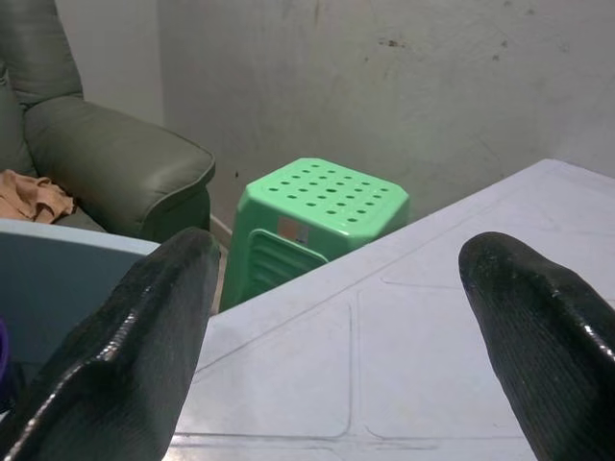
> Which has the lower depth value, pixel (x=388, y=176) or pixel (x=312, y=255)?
Pixel (x=312, y=255)
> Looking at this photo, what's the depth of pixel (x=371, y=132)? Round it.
Around 89 centimetres
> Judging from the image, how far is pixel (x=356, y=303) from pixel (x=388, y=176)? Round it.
Around 67 centimetres
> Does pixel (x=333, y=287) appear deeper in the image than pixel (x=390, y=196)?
No
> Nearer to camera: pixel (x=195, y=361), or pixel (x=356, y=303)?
Pixel (x=195, y=361)
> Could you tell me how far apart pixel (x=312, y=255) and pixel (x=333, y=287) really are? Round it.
Around 40 centimetres
